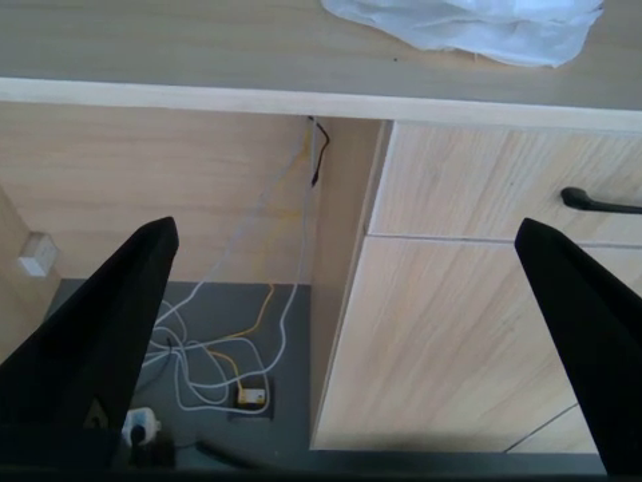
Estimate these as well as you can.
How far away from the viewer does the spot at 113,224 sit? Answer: Its depth is about 1060 mm.
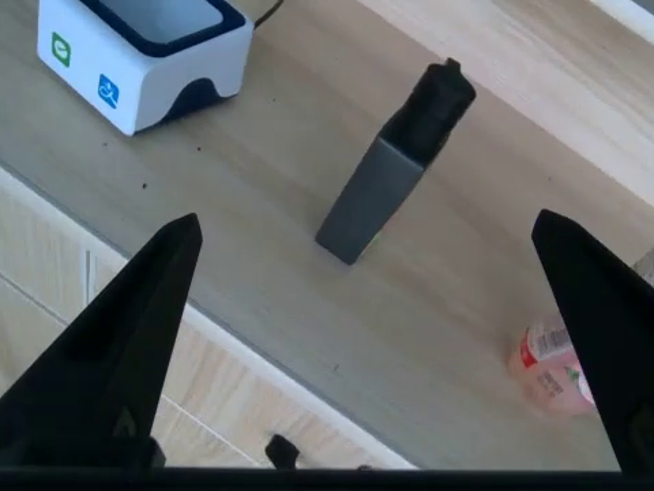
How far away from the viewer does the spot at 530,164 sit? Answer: Its depth is about 507 mm.
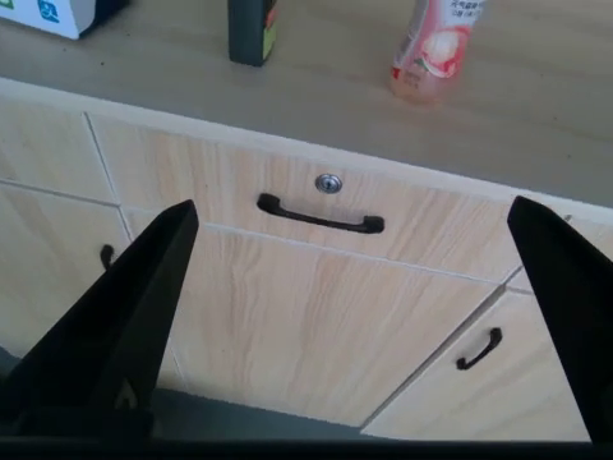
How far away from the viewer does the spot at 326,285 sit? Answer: Its depth is about 555 mm.
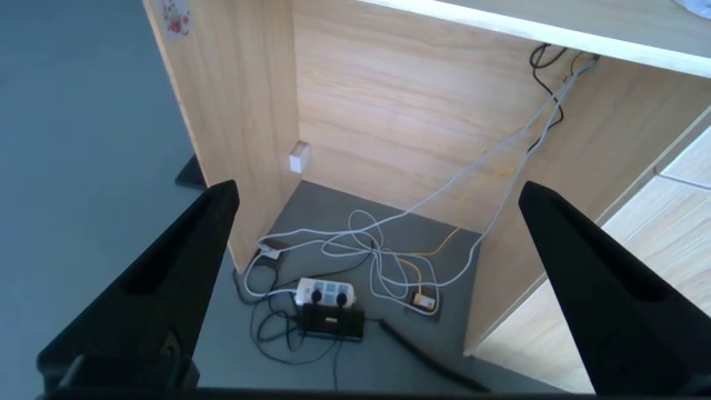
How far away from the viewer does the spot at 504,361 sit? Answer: Its depth is about 1005 mm.
